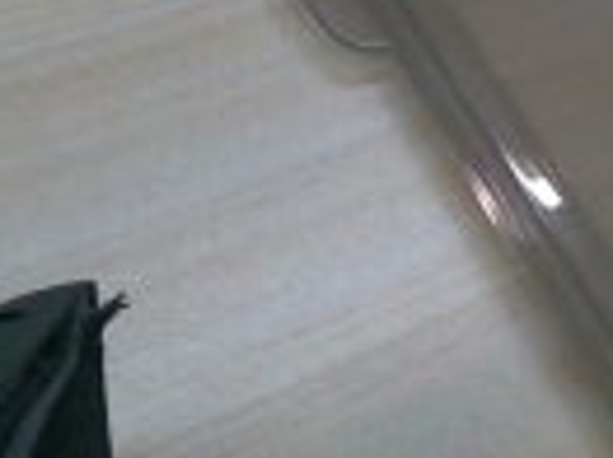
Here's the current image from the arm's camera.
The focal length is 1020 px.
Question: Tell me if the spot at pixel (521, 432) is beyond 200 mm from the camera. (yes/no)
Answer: No

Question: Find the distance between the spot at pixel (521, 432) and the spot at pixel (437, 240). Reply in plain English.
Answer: Measured in 3D, the distance from the spot at pixel (521, 432) to the spot at pixel (437, 240) is 33 mm.

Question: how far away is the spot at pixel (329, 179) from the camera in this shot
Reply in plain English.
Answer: In camera coordinates, the spot at pixel (329, 179) has a depth of 163 mm.

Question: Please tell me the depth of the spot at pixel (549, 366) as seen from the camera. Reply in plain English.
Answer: Along the camera's viewing axis, the spot at pixel (549, 366) is 156 mm out.

